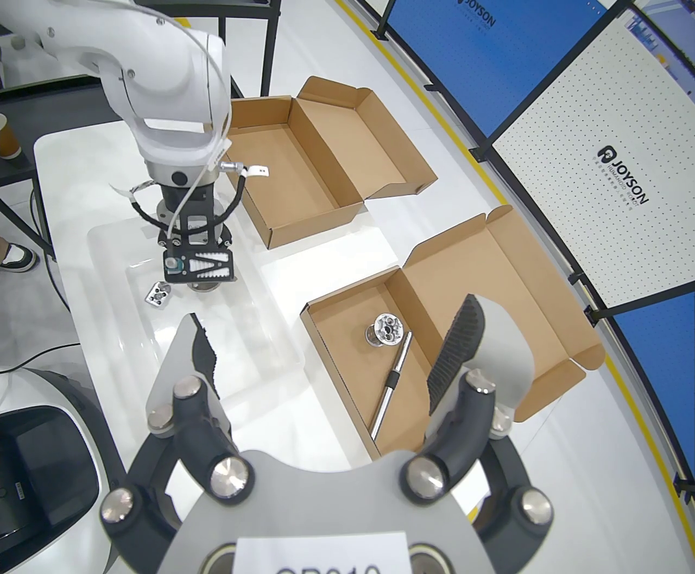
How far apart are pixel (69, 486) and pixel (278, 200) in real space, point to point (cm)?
77.2 centimeters
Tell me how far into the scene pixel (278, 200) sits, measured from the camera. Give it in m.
0.543 meters
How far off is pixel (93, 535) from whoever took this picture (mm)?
578 millimeters
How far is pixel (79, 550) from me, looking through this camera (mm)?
563 millimeters
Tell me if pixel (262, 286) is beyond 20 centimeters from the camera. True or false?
True
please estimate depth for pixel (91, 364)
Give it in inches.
14.0 inches
